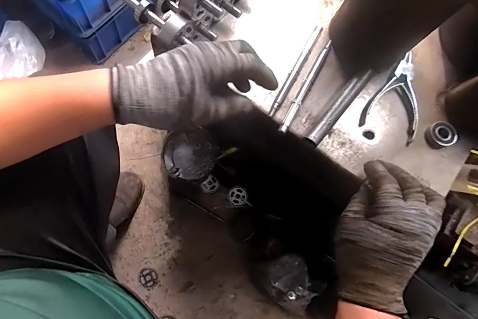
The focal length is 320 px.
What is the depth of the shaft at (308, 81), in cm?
44.3
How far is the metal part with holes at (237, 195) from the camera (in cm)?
83.3
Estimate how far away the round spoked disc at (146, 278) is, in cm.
78.0
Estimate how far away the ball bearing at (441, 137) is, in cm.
42.5
